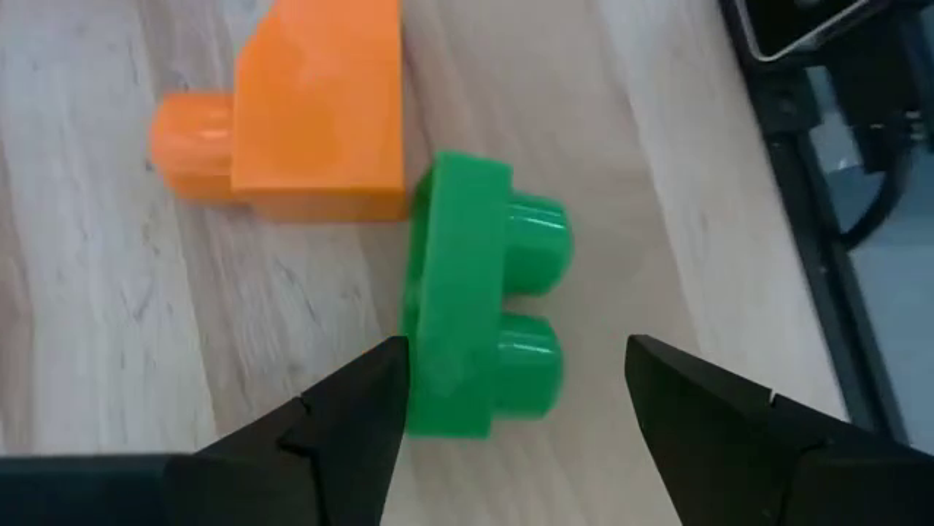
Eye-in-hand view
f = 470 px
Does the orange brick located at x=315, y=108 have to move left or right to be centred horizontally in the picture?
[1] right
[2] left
1
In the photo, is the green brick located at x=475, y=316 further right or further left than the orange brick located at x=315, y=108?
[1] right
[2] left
1
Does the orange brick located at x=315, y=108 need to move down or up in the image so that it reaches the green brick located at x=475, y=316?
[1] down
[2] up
1
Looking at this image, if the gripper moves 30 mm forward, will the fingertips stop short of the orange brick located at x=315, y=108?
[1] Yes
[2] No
2
